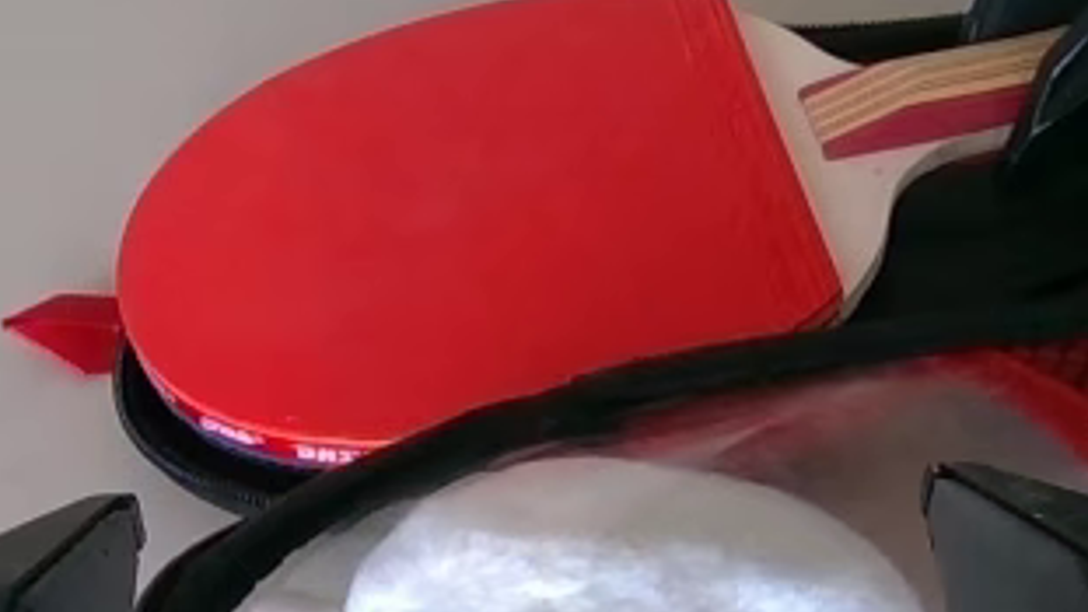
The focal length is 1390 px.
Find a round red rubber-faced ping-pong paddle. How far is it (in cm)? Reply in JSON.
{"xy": [495, 201], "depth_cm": 30.5}
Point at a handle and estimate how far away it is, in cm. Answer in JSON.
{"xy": [970, 89], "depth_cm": 30.1}
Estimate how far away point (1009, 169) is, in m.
0.296
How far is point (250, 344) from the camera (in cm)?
28.5
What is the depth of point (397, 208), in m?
0.308
